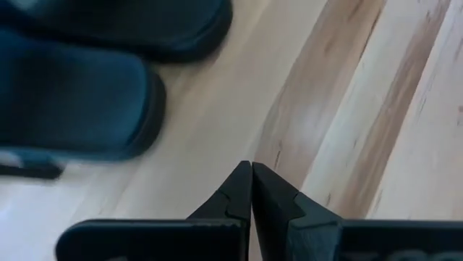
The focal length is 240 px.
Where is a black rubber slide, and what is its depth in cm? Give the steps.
Pixel: (172, 30)
Endpoints: (31, 31), (227, 31)
Span in the image = 227 - 31 = 196 px
Physical span ≈ 14.6 cm
Depth = focal length * physical span / span in the image = 240 * 14.6 / 196 = 17.9 cm
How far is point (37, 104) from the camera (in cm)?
16.4
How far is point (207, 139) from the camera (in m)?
0.176
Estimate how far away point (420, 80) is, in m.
0.174
